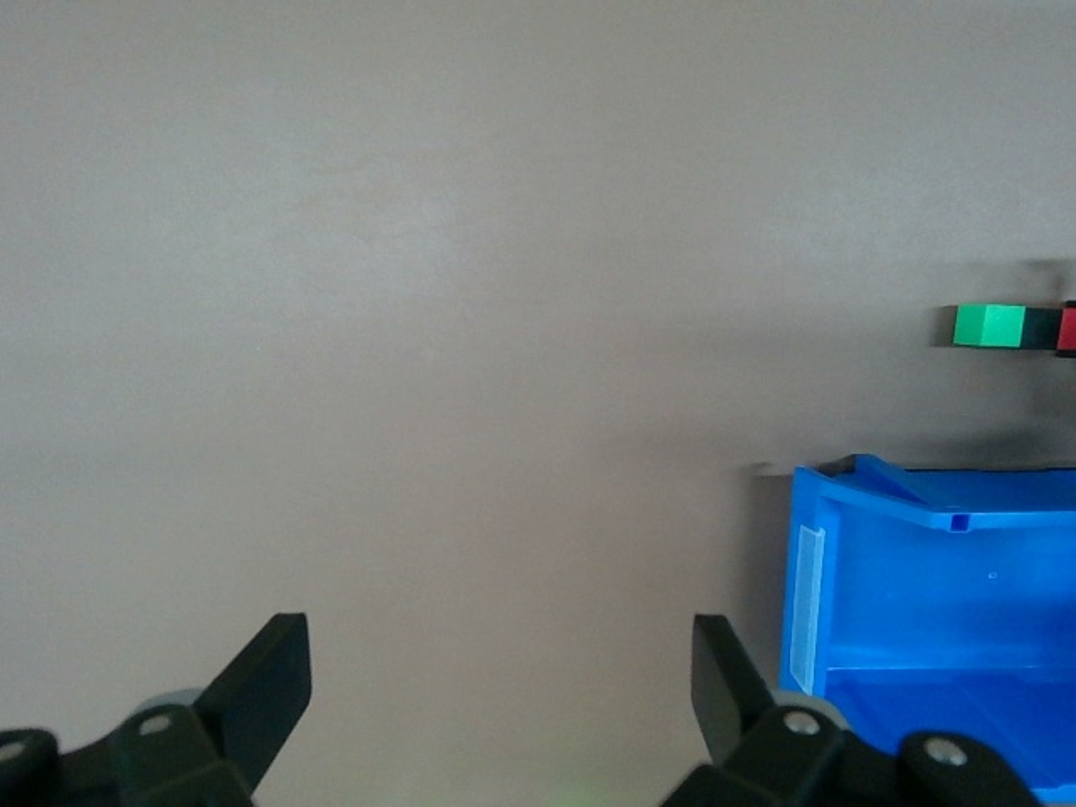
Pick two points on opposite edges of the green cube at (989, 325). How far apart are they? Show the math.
Real size ≈ 3.6 cm
Edges: (989, 305), (989, 347)
Apparent size = 347 - 305 = 42 px
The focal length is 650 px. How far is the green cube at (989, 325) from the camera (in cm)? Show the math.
Distance = focal length × real size / apparent size = 650 × 3.6 / 42 = 55.7 cm
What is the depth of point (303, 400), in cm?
61.0
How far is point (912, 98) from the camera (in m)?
0.55
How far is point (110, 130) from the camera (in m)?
0.57
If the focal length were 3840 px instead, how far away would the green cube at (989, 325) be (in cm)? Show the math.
Distance = focal length × real size / apparent size = 3840 × 3.6 / 42 = 329.1 cm
